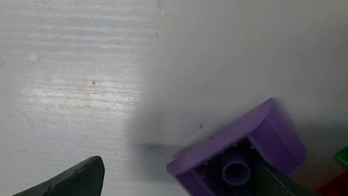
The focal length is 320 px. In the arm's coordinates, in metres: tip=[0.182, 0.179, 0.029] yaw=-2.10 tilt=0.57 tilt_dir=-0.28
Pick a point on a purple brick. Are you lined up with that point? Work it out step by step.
Purple brick: pixel (237, 167)
Where the gripper would land: (180, 156)
Error right in the picture ≈ 0.029 m
Error up in the picture ≈ -0.003 m
Picture right, in the arm's axes = (cos(yaw), sin(yaw)) = (cos(-2.10), sin(-2.10)) = (-0.505, -0.863)
Picture up, in the arm's axes = (-sin(yaw), cos(yaw)) = (0.863, -0.505)
Move = error right × picture right + error up × picture up = 0.029 × (-0.505, -0.863) + (-0.003) × (0.863, -0.505) = (-0.017, -0.024) m
New position = tip + move = (0.182, 0.179) + (-0.017, -0.024) = (0.165, 0.155) m
Length of the move = √((-0.017)² + (-0.024)²) = 0.029 m
Lined up (within 0.02 m)? 0.029 ≥ 0.02, so no
